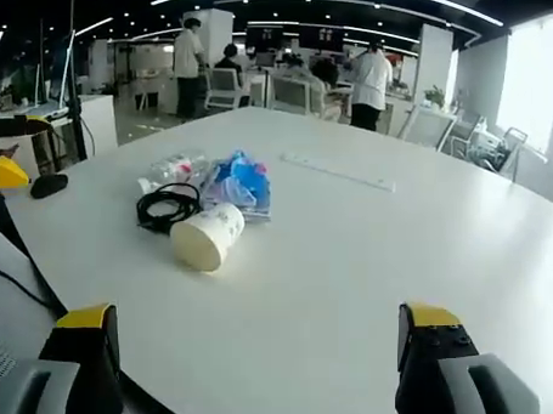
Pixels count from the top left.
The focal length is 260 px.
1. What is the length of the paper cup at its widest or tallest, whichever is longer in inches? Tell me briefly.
It's about 3.8 inches long.
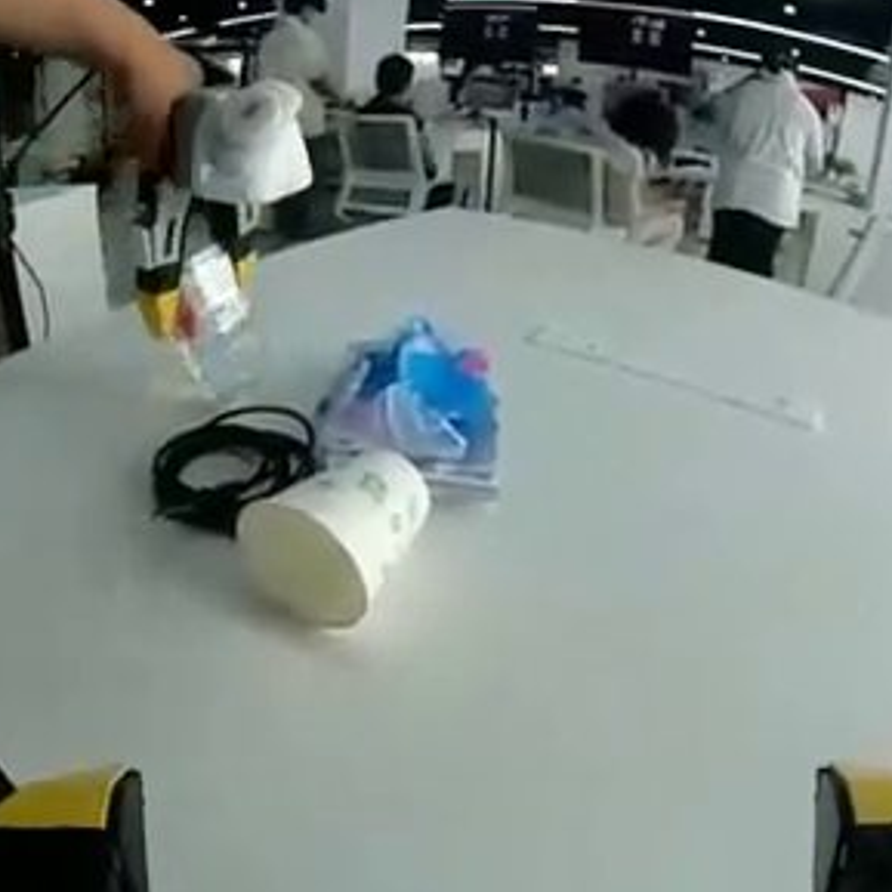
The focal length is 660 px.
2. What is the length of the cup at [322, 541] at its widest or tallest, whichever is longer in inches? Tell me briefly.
It's about 3.8 inches long.
